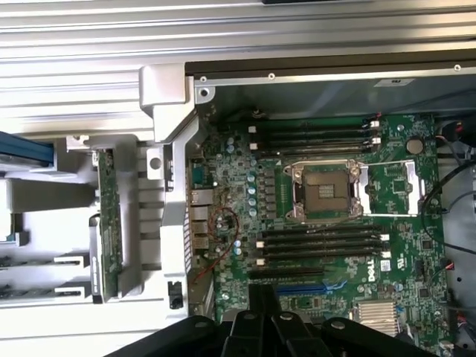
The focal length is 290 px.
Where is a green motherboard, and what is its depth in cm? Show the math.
Position in the image: (332, 234)
Endpoints: (207, 242), (423, 232)
Size in the image = sqrt((423 - 207)^2 + (242 - 232)^2) = 216 px
True size: about 26.9 cm
Depth = focal length * true size / size in the image = 290 * 26.9 / 216 = 36.1 cm
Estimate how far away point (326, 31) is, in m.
0.384
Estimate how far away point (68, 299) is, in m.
0.375
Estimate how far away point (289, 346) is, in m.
0.087
